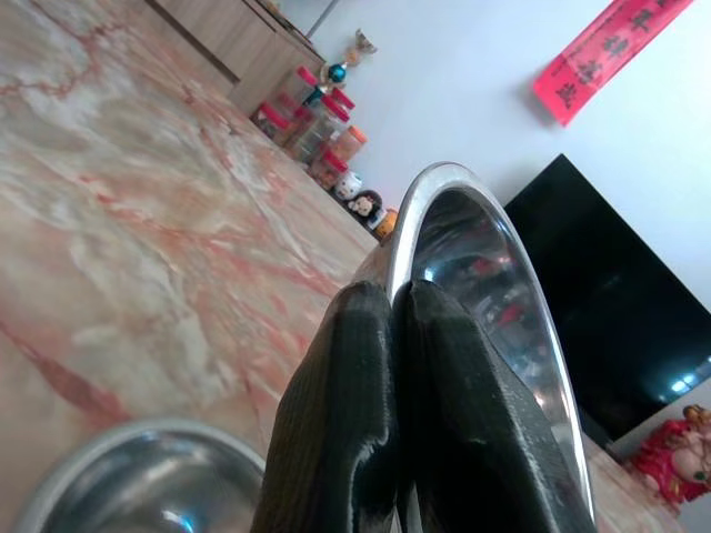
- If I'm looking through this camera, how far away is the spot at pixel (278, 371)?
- 34.7 cm
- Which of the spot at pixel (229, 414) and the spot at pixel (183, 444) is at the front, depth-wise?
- the spot at pixel (183, 444)
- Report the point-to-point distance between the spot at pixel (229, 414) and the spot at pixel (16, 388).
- 11.4 cm
